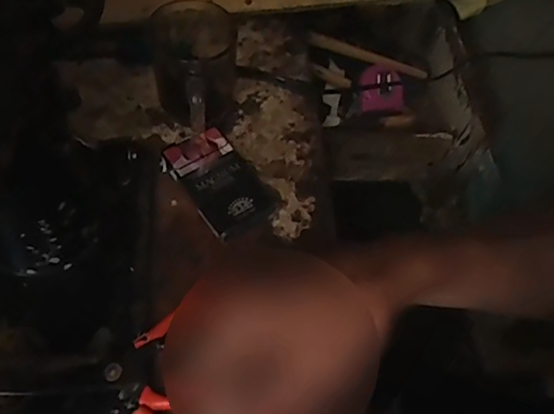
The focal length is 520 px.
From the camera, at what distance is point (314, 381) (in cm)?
26.3

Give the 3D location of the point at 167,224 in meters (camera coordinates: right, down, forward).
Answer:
(-0.089, 0.014, 0.420)

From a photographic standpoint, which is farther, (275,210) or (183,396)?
(275,210)

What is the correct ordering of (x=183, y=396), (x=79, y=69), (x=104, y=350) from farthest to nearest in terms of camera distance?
(x=79, y=69), (x=104, y=350), (x=183, y=396)

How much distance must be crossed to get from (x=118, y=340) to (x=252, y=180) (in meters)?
0.16

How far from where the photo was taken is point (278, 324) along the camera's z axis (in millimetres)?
264

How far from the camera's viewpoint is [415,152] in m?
0.58

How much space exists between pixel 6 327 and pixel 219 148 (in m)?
0.21

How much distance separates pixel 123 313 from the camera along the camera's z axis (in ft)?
1.25

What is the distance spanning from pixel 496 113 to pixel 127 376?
517 millimetres

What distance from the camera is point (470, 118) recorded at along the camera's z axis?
551 millimetres

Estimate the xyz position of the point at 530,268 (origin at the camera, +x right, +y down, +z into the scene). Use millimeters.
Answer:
(151, 37, 310)

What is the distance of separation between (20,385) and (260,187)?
224 mm

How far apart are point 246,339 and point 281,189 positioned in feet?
0.64

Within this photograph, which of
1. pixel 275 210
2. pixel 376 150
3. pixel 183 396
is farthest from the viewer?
pixel 376 150

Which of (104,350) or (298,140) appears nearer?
(104,350)

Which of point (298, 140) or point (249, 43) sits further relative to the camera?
point (249, 43)

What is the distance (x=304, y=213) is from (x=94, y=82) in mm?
232

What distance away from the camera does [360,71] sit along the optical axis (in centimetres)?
62.3

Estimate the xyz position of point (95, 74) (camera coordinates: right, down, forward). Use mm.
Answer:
(-169, -123, 485)

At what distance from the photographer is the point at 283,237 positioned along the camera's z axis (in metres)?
0.42

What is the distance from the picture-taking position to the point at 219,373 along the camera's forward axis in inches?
10.43

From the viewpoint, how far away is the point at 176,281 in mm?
395
